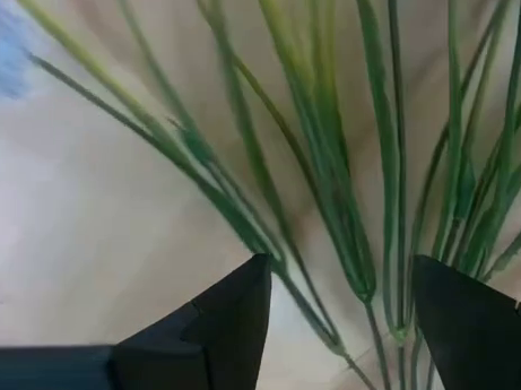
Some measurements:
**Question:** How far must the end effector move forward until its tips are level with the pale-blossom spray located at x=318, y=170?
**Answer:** Approximately 3.1 centimetres.

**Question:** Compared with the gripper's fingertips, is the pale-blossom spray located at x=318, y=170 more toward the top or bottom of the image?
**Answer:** Top.

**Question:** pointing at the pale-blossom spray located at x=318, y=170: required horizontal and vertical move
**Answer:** Left 0.7 centimetres, then up 2.3 centimetres.

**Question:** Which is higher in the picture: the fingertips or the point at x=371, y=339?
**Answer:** The fingertips.

